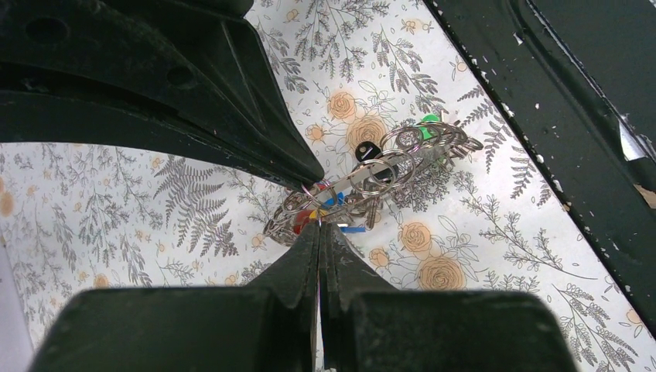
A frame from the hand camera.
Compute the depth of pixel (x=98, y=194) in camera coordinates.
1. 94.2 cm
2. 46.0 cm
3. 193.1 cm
2
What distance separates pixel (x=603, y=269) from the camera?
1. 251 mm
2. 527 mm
1
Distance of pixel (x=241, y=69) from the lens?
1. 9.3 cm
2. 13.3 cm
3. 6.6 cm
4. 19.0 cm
2
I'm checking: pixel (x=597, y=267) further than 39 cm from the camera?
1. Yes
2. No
2
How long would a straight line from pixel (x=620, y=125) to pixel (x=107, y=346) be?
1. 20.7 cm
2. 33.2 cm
2
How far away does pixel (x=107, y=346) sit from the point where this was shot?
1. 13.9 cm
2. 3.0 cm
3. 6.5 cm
2
